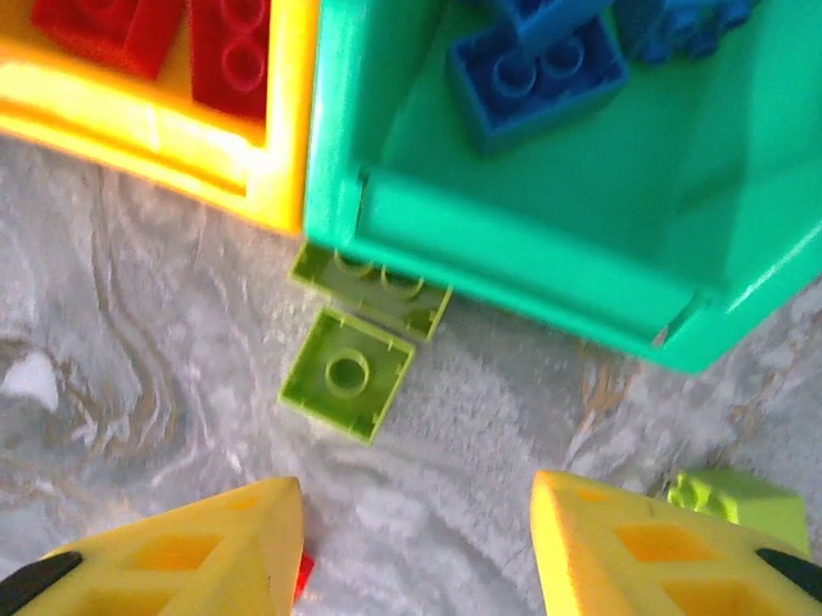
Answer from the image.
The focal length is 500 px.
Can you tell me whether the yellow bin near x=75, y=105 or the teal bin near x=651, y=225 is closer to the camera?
The yellow bin, it seems.
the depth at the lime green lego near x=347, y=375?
15.3 cm, roughly.
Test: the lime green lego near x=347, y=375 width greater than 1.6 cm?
yes
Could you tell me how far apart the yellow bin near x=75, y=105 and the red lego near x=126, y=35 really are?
3.6 cm
